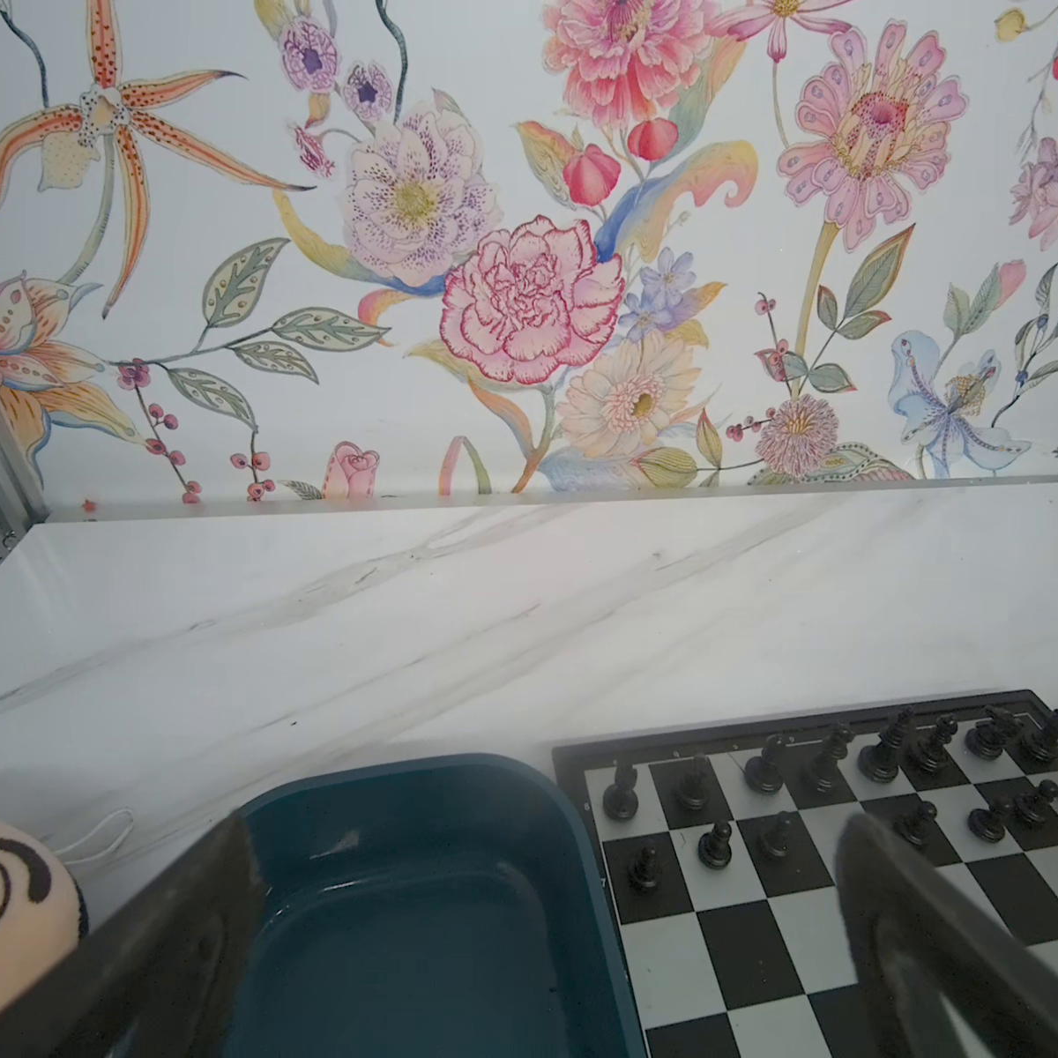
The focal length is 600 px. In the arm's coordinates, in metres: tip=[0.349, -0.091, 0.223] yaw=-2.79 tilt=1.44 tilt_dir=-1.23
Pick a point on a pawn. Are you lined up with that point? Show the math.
Pawn: at (618, 799)
Where the gripper would land, going straight down: below the picture
Gap right in the picture ≈ 0.052 m
Gap up in the picture ≈ 0.126 m
Picture right, in the arm's axes = (cos(yaw), sin(yaw)) = (cos(-2.79), sin(-2.79)) = (-0.939, -0.344)
Picture up, in the arm's axes = (-sin(yaw), cos(yaw)) = (0.344, -0.939)
Move = gap right × picture right + gap up × picture up = 0.052 × (-0.939, -0.344) + 0.126 × (0.344, -0.939) = (-0.005, -0.136) m
Target = tip + move = (0.349, -0.091) + (-0.005, -0.136) = (0.344, -0.227) m
Length of the move = √((-0.005)² + (-0.136)²) = 0.136 m
Lined up (within 0.02 m)? 0.136 ≥ 0.02, so no
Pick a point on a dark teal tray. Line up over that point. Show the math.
Dark teal tray: at (435, 942)
Where the gripper would land, going straight down: below the picture
Gap right in the picture ≈ -0.034 m
Gap up in the picture ≈ 0.072 m
Picture right, in the arm's axes = (cos(yaw), sin(yaw)) = (cos(-2.79), sin(-2.79)) = (-0.939, -0.344)
Picture up, in the arm's axes = (-sin(yaw), cos(yaw)) = (0.344, -0.939)
Move = gap right × picture right + gap up × picture up = -0.034 × (-0.939, -0.344) + 0.072 × (0.344, -0.939) = (0.057, -0.056) m
Target = tip + move = (0.349, -0.091) + (0.057, -0.056) = (0.406, -0.147) m
Length of the move = √(0.057² + (-0.056)²) = 0.080 m
Lined up before the move (within 0.02 m)? 0.080 ≥ 0.02, so no
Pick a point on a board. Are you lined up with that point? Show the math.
Board: at (735, 949)
Where the gripper would land, going straight down: below the picture
Gap right in the picture ≈ 0.098 m
Gap up in the picture ≈ 0.064 m
Picture right, in the arm's axes = (cos(yaw), sin(yaw)) = (cos(-2.79), sin(-2.79)) = (-0.939, -0.344)
Picture up, in the arm's axes = (-sin(yaw), cos(yaw)) = (0.344, -0.939)
Move = gap right × picture right + gap up × picture up = 0.098 × (-0.939, -0.344) + 0.064 × (0.344, -0.939) = (-0.070, -0.094) m
Target = tip + move = (0.349, -0.091) + (-0.070, -0.094) = (0.279, -0.185) m
Length of the move = √((-0.070)² + (-0.094)²) = 0.117 m
Lined up (within 0.02 m)? 0.117 ≥ 0.02, so no
